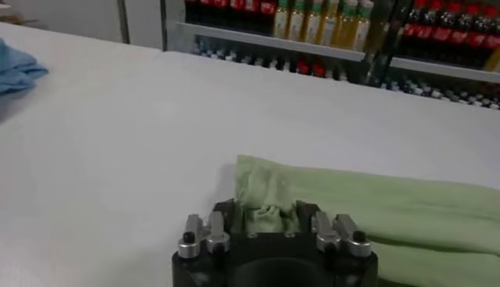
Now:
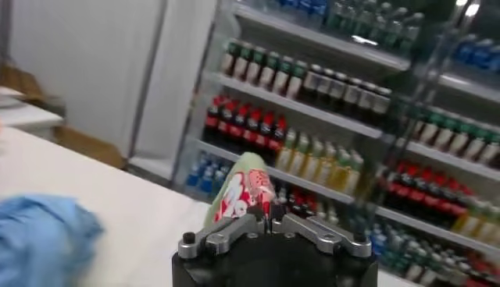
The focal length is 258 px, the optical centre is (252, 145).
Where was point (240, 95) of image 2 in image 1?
out of view
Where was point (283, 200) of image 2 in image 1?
[287, 73]
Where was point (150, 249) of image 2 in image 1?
[105, 85]
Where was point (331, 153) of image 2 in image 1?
[334, 2]
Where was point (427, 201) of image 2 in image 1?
[455, 39]
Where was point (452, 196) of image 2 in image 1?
[488, 26]
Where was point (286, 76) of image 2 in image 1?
out of view
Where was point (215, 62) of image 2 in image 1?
out of view
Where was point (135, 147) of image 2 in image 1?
hidden
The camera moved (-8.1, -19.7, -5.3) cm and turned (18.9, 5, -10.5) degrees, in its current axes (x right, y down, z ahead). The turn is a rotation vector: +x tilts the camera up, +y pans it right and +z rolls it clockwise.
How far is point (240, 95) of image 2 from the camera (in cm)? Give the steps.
In image 1: out of view, so can't triangulate
Depth by eye ≈ 158.7 cm
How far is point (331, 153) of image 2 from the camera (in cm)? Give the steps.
In image 1: (334, 2)
Lens distortion: small
Without the rotation = (334, 2) rotated by (-18.9, -5, 10.5) degrees = (317, 113)
Disparity in y = 113 - 153 = -40 px
Pixels from centre = 113 - 145 = -32 px
Depth = (focal length × move down - pixels from centre × move ahead) / disparity = (258 × (-19.7) - (-32) × (-5.3)) / (-40) = (-5082.6 - 169.6) / (-40) = -5252.2 / (-40) = 131.3 cm
